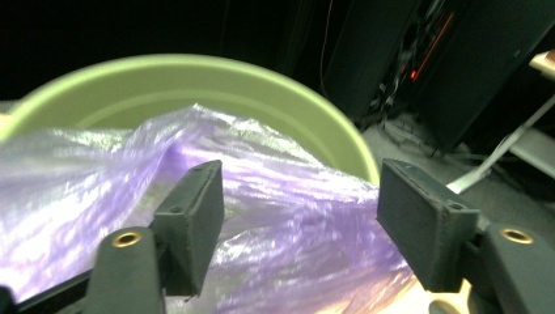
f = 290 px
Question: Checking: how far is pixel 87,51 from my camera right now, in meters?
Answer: 1.150 m.

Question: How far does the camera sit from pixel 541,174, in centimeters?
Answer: 164.2 cm.

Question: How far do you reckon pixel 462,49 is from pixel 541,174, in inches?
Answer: 34.1 in.

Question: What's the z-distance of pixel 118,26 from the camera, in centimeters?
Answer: 114.1 cm.

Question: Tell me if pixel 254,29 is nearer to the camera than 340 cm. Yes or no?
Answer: Yes.

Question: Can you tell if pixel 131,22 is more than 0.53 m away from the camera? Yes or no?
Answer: Yes.

